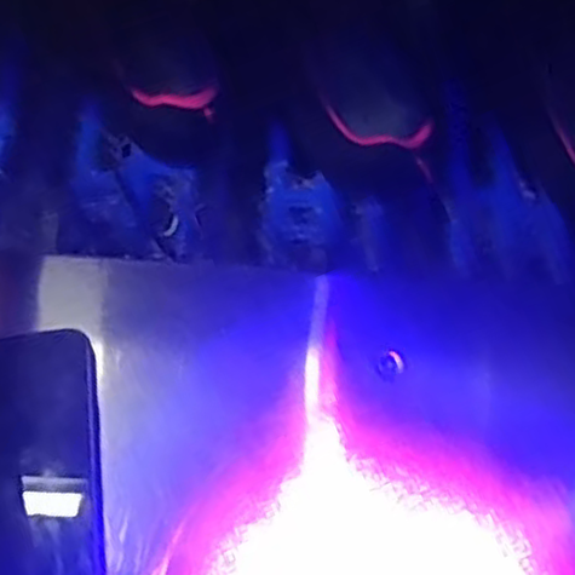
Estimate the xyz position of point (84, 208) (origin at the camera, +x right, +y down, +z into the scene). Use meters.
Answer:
(-0.147, -0.058, 0.633)

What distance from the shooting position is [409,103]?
589mm

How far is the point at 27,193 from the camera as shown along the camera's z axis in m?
0.638

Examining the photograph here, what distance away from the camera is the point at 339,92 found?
0.597m

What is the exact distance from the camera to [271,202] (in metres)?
0.644

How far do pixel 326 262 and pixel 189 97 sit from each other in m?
0.153

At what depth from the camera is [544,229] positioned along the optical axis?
0.648 metres

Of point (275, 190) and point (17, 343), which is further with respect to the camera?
point (275, 190)

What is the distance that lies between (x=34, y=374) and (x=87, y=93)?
24.9cm

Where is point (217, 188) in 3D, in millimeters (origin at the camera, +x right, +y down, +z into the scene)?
(-52, -75, 645)

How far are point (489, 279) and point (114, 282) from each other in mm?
315

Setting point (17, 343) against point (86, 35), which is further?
point (86, 35)

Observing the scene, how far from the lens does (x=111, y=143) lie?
2.152 feet

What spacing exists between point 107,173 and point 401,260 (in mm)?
231

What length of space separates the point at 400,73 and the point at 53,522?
36.6 cm

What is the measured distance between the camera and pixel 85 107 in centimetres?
66.6

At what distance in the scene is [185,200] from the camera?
2.099 feet

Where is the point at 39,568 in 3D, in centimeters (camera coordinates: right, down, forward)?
(-13.8, 15.7, 49.2)

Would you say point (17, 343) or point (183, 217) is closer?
point (17, 343)

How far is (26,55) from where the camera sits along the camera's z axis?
0.685 m
